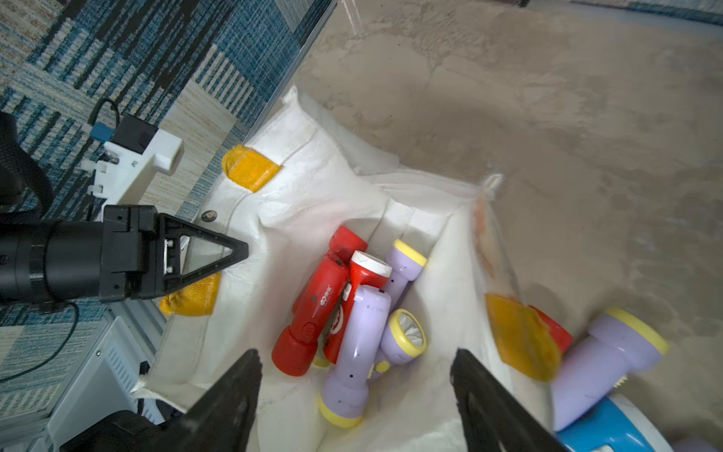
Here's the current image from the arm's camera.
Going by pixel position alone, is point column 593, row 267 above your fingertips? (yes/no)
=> yes
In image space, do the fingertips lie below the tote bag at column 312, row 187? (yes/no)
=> yes
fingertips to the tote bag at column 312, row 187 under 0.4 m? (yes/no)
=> yes
